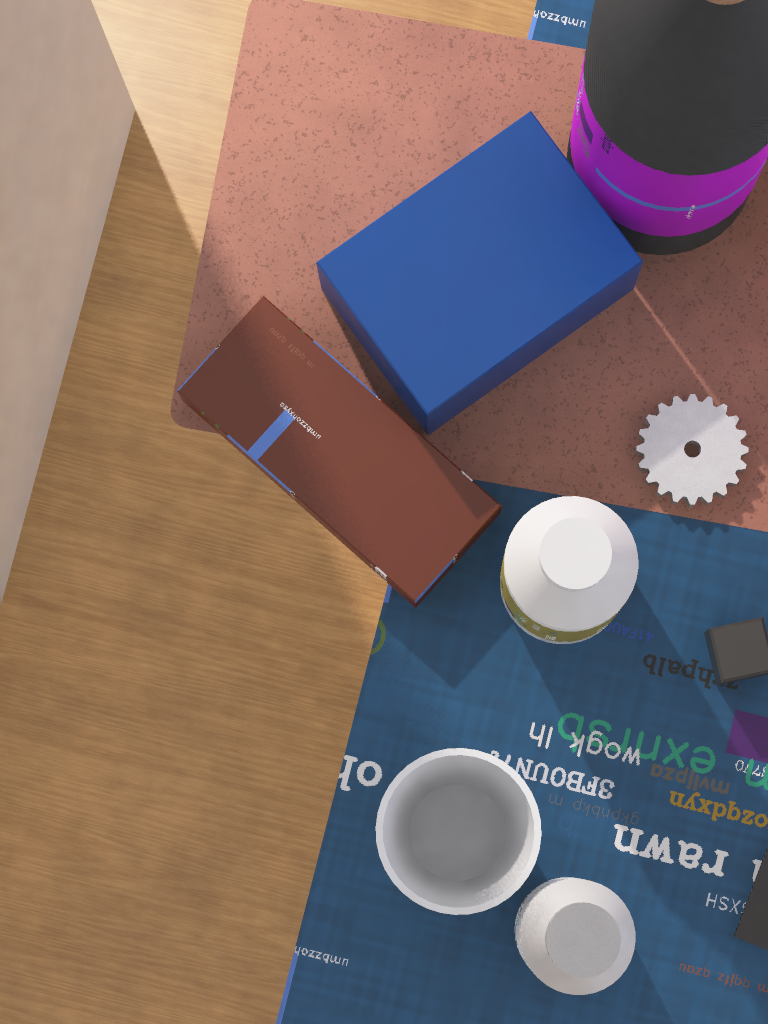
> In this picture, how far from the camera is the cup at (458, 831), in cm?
127
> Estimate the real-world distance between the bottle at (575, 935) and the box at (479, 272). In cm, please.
30
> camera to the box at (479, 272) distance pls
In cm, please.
124
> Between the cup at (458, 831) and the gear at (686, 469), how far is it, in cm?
19
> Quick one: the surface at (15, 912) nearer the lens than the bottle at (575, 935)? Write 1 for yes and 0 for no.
0
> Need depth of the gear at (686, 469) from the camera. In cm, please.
128
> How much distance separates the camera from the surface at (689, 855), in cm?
127
